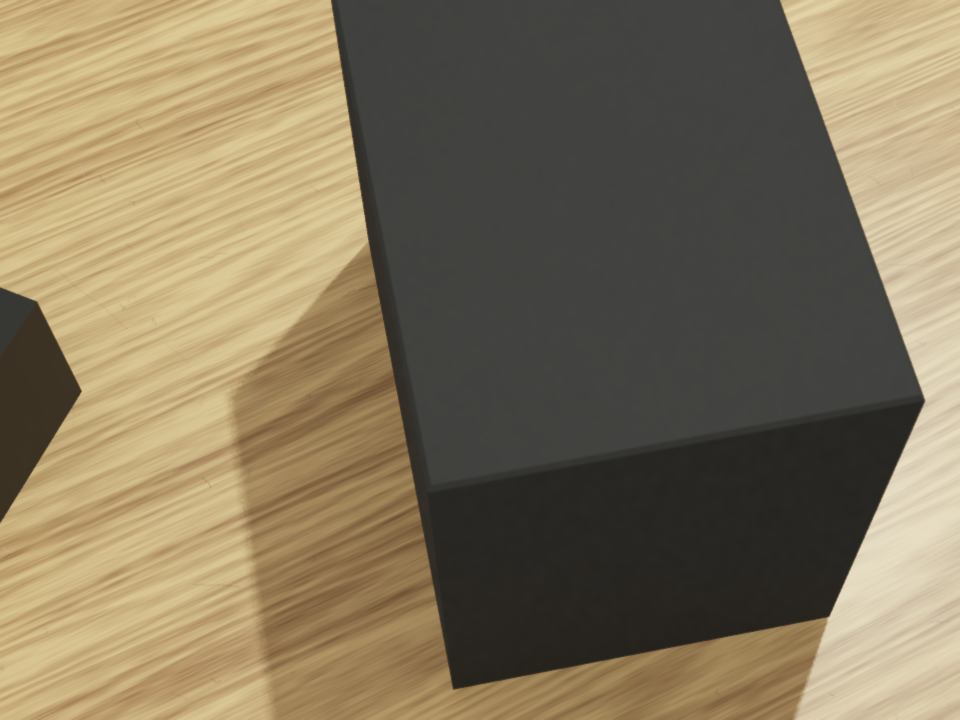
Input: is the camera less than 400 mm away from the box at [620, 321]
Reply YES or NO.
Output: YES
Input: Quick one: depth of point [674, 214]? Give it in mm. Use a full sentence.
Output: The photo places point [674, 214] at a depth of 279 mm.
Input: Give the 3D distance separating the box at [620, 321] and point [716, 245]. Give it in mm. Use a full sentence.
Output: A string stretched from the box at [620, 321] to point [716, 245] would measure 22 mm.
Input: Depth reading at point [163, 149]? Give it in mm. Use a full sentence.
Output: The camera depth at point [163, 149] is 410 mm.
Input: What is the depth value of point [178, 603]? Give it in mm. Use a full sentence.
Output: The z-distance from the camera to point [178, 603] is 353 mm.
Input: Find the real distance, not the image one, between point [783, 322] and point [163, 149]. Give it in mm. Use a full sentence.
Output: The Euclidean distance from point [783, 322] to point [163, 149] measures 196 mm.
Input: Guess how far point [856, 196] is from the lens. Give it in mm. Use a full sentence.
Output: Point [856, 196] lies at roughly 398 mm from the camera.
